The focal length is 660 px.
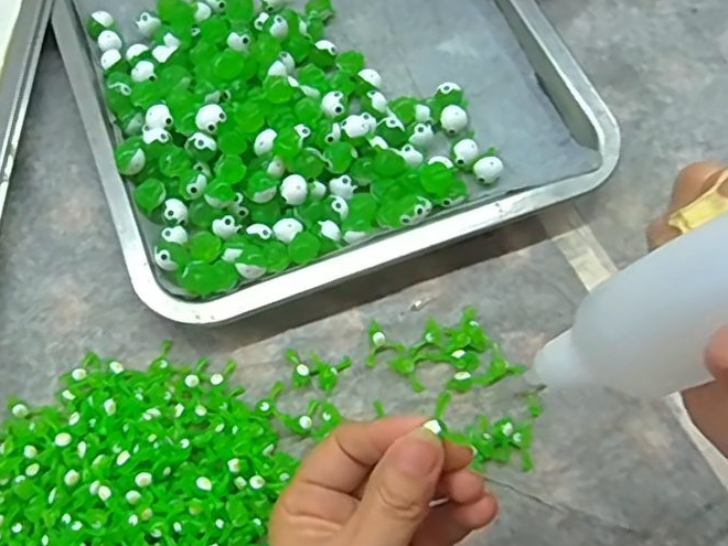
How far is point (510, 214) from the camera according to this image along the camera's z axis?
1.127ft

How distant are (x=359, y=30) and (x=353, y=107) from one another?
5.8 cm

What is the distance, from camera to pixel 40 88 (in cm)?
35.7

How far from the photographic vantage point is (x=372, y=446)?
24.1 centimetres

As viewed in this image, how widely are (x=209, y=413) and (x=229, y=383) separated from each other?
0.059 ft

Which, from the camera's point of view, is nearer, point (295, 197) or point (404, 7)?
point (295, 197)

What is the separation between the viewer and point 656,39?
0.42m

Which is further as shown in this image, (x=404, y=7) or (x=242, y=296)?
(x=404, y=7)

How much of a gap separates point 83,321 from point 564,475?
23.9 centimetres

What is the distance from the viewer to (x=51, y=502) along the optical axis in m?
0.27

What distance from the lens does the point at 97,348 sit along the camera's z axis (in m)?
0.31

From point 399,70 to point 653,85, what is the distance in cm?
14.6

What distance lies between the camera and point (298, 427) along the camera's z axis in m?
0.30

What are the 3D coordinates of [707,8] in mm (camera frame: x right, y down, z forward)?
(203, -161, 436)

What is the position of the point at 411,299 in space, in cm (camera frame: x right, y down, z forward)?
(2.2, 1.3, 34.2)

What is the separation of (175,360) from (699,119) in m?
0.32

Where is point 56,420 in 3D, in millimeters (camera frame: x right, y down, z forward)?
(-142, 68, 287)

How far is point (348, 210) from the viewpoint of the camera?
338mm

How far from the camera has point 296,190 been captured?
1.075 ft

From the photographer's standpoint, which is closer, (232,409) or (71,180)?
(232,409)

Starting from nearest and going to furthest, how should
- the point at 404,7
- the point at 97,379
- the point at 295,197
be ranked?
the point at 97,379 → the point at 295,197 → the point at 404,7

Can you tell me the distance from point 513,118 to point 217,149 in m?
0.17

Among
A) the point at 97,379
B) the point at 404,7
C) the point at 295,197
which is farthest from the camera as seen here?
the point at 404,7
